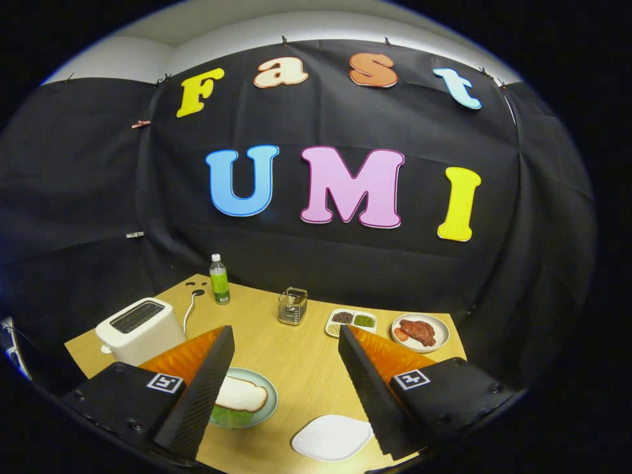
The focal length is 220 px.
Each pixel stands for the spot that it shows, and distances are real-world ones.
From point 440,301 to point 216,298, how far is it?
890 millimetres

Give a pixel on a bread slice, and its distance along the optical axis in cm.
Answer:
(243, 395), 30.7 cm

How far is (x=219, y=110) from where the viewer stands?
73.6 centimetres

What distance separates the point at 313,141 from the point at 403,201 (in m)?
0.395

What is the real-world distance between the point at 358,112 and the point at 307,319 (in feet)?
2.783

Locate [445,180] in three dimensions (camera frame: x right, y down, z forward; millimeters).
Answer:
(465, -230, 644)

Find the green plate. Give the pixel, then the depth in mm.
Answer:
(270, 395), 327 mm

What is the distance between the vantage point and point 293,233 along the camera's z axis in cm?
80.7

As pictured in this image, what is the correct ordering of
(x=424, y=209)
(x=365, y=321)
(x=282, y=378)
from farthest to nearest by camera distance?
(x=424, y=209) > (x=365, y=321) > (x=282, y=378)

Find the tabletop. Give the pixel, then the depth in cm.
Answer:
[288, 356], 48.9 cm

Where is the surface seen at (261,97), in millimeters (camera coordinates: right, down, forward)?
(-200, -665, 692)

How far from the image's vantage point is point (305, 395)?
35.5cm

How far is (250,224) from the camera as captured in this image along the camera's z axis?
835 mm

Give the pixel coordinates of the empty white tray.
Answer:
[332, 437]

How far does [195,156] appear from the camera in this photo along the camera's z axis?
2.661ft

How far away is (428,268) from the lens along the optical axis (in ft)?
2.403

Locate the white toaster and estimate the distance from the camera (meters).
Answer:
[141,329], 0.300 meters

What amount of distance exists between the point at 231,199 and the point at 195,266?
0.465 metres

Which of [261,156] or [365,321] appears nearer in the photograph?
[365,321]

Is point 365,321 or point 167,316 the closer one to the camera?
point 167,316

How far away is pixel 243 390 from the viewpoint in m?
0.325

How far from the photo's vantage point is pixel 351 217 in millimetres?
748
